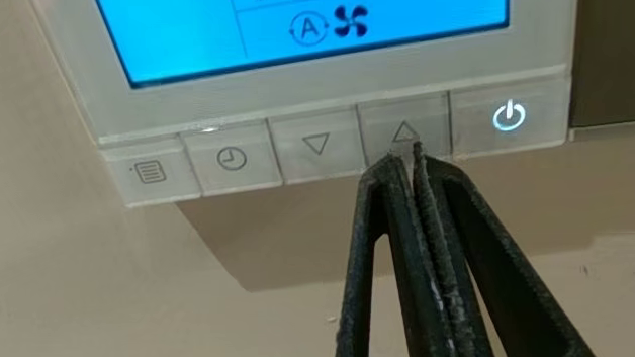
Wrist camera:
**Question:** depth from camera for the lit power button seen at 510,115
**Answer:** Approx. 11.3 cm

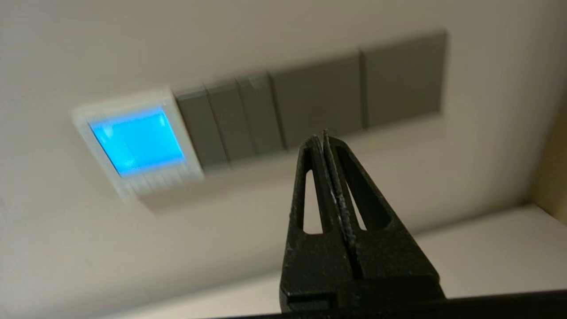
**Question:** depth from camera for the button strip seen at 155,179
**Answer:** Approx. 27.7 cm

